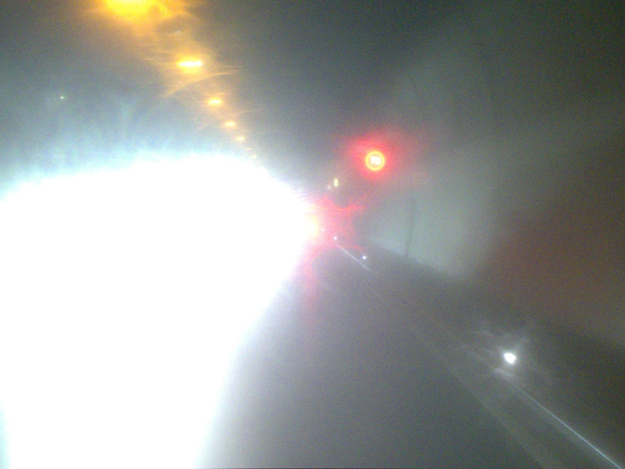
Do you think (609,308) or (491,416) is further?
(609,308)

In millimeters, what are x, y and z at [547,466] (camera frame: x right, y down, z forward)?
(1416, 1382, 8062)

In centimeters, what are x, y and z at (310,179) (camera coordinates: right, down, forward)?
(-5, -141, 3483)

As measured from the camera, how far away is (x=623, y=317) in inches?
494

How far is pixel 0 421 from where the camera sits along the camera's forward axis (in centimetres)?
925

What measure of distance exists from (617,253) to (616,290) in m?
0.60

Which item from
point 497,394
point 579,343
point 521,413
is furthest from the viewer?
point 579,343

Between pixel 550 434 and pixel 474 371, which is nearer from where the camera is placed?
pixel 550 434

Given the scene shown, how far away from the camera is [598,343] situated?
13.2 metres

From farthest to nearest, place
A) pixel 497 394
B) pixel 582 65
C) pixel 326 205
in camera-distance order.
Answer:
pixel 326 205 → pixel 582 65 → pixel 497 394

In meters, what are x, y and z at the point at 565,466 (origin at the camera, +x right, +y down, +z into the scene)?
(1.51, 1.37, 7.99)

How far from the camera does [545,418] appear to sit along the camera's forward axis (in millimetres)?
9506

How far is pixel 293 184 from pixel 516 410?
989 inches

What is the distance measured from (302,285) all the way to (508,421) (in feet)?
83.4

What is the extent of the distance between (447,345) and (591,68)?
335 cm

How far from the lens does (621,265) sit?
13.1 meters

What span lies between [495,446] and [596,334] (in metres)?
4.74

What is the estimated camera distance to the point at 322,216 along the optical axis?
35.0 metres

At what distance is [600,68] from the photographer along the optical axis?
46.6 feet

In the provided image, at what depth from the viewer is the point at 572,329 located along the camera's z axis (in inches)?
581

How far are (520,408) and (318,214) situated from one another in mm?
25017

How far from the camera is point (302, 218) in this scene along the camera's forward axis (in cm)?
3493
